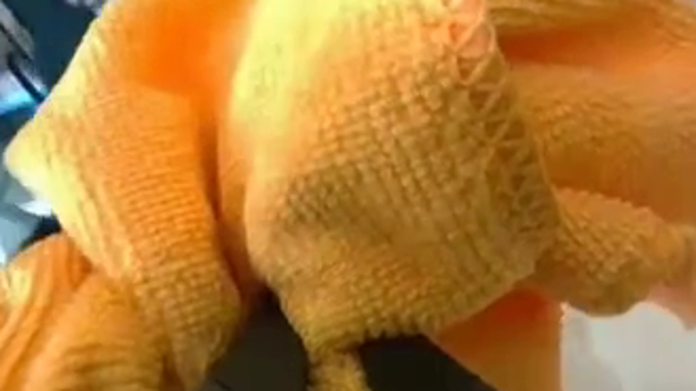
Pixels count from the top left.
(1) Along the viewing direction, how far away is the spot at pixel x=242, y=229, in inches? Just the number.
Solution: 3.6
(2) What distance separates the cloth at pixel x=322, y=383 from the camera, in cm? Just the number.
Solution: 7.9
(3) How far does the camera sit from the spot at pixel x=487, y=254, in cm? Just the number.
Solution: 8.8
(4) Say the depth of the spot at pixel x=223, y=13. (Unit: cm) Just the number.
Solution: 10.5
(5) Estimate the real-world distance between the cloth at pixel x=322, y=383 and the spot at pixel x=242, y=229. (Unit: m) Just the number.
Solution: 0.024
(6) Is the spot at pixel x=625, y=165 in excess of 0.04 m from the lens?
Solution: yes
